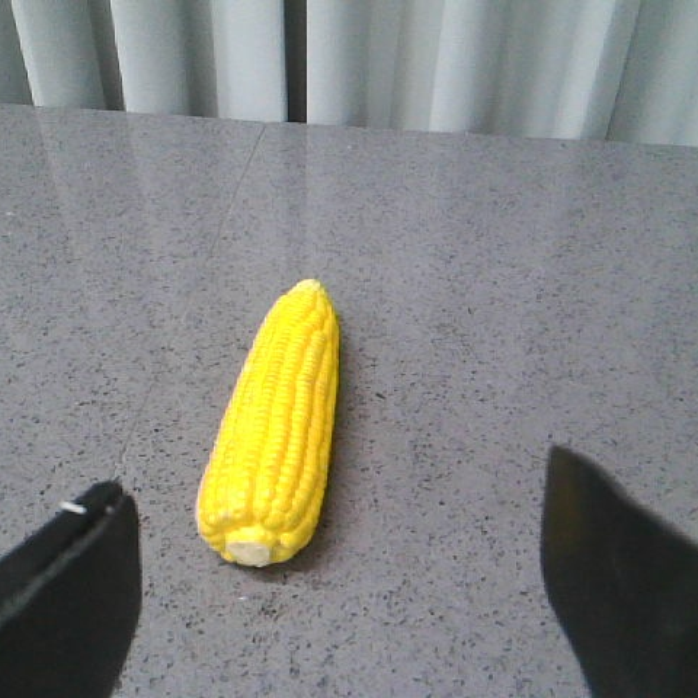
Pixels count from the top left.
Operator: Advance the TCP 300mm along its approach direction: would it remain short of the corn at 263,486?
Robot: No
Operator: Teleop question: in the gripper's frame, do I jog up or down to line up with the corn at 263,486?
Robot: Down
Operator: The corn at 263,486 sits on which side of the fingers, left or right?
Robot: left
